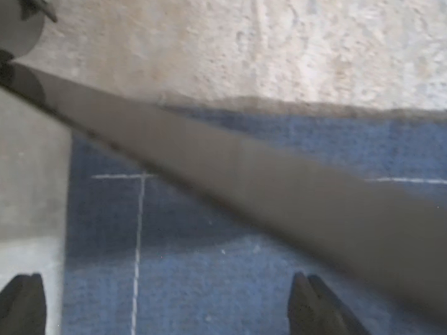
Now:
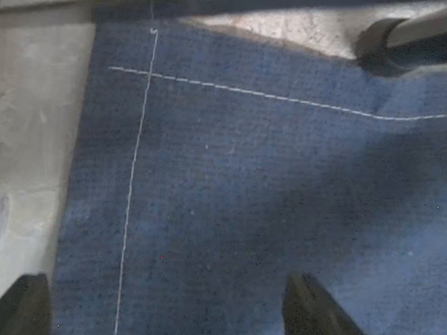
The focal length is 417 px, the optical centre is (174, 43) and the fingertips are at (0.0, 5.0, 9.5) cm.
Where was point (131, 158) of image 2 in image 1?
[132, 274]
